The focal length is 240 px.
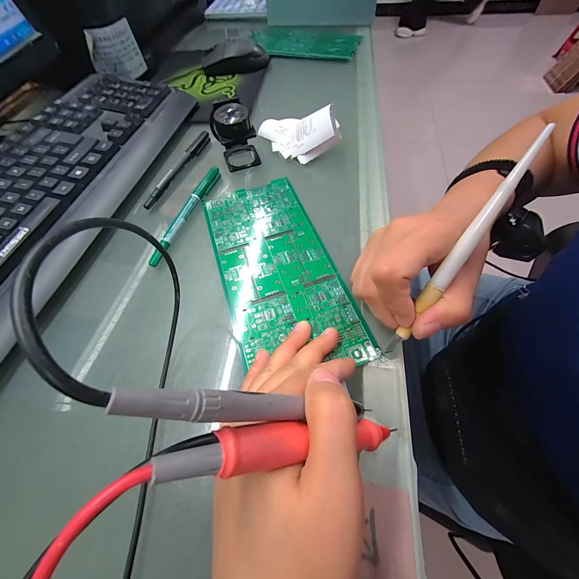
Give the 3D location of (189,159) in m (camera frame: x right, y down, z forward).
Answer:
(-0.126, -0.163, 0.306)

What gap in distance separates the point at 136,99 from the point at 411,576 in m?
0.53

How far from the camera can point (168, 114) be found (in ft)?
1.09

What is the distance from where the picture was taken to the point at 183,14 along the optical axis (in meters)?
0.51

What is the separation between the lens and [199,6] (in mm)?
538

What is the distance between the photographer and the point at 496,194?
13.5 cm

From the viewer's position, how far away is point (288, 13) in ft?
1.67

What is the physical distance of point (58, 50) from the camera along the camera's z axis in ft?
1.10

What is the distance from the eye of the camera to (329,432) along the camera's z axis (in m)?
0.09

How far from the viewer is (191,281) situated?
22.1cm

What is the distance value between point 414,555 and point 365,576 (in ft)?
0.10

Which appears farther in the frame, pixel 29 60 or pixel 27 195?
pixel 29 60

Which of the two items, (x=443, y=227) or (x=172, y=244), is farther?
(x=172, y=244)

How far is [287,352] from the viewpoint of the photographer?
6.61 inches

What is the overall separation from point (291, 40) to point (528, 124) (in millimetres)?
457

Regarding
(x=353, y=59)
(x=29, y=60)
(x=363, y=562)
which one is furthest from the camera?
(x=353, y=59)

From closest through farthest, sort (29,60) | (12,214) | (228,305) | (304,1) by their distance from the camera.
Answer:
(228,305), (12,214), (29,60), (304,1)

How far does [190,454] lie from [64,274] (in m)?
0.25

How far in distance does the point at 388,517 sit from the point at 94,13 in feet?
2.09

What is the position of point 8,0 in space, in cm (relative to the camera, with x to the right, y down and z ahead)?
(-32.9, -33.8, 28.5)

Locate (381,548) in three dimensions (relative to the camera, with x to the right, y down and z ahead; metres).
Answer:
(0.051, 0.144, 0.136)

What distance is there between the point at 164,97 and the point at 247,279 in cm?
31.9

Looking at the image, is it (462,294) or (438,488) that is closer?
(462,294)
